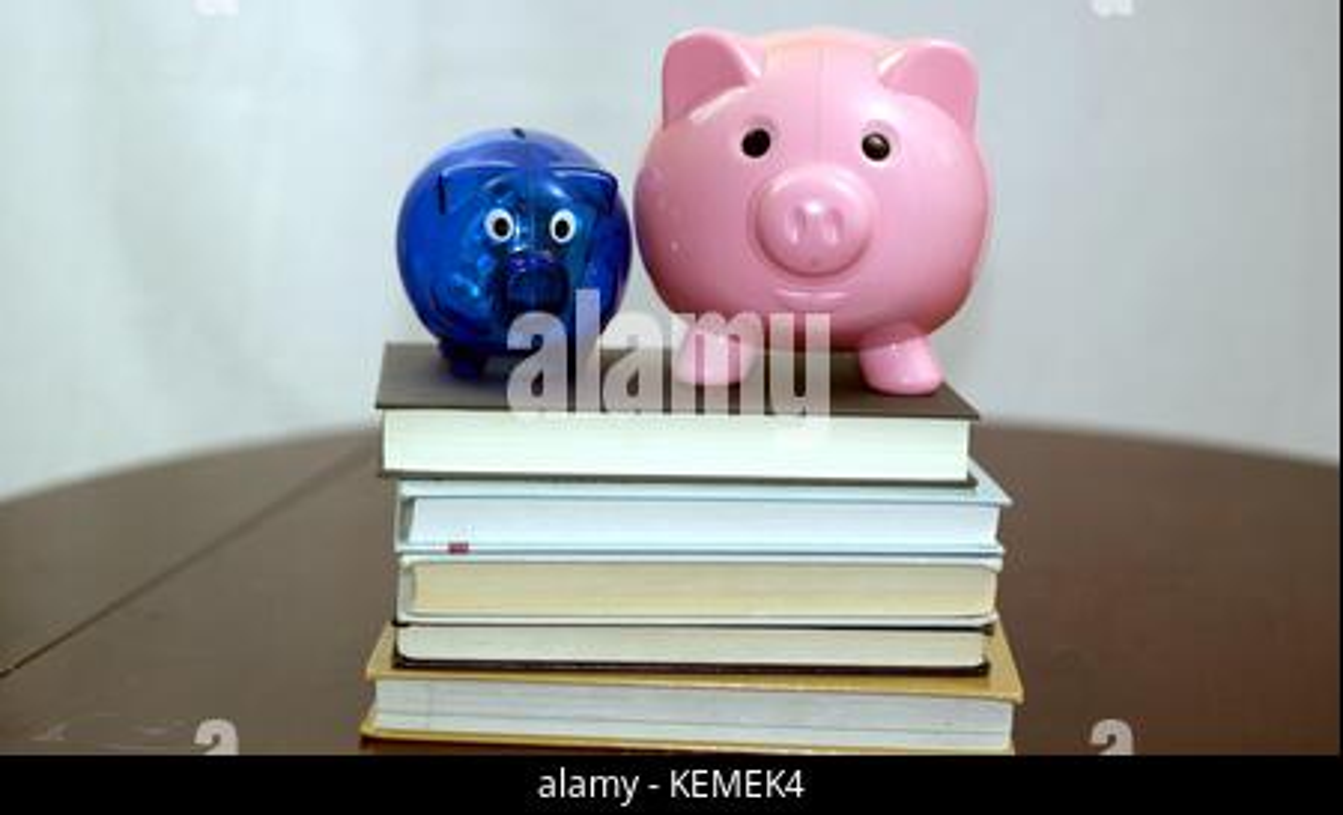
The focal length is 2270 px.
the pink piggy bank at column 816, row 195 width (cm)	13.7
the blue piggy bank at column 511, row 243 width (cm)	9.2
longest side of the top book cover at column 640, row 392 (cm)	23.7
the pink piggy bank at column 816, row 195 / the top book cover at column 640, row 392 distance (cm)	10.7
